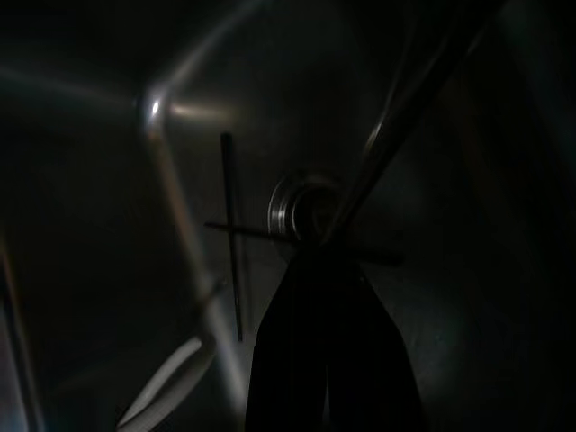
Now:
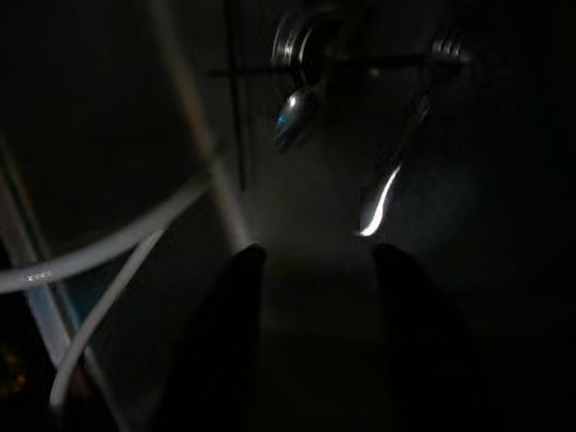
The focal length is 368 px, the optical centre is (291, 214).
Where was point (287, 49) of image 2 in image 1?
[280, 213]
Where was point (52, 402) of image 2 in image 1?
out of view
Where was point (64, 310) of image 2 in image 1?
out of view
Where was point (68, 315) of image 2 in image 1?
out of view
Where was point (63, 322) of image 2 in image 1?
out of view
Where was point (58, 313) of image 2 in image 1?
out of view
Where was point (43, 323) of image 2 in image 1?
out of view
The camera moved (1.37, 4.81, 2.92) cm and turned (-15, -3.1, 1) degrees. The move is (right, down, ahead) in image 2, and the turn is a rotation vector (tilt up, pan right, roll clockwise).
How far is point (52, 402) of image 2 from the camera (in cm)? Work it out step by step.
In image 1: out of view, so can't triangulate
Estimated depth ≈ 26.1 cm
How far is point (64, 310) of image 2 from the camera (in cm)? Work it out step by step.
In image 1: out of view, so can't triangulate
Estimated depth ≈ 26.6 cm
